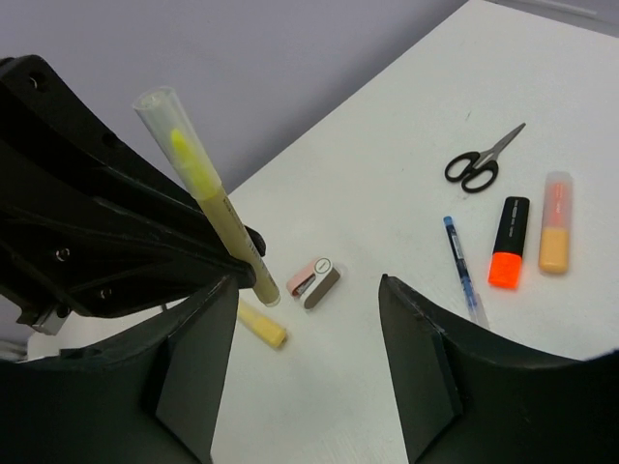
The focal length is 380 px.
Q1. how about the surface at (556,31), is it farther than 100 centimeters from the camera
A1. No

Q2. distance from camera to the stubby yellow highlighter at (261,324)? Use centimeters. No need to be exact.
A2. 47 centimeters

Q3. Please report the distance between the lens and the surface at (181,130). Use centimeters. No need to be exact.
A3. 12 centimeters

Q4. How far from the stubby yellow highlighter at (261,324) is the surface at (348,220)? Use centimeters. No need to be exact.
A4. 17 centimeters

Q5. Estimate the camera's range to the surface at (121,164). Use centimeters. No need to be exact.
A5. 16 centimeters

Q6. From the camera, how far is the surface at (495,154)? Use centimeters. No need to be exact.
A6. 46 centimeters

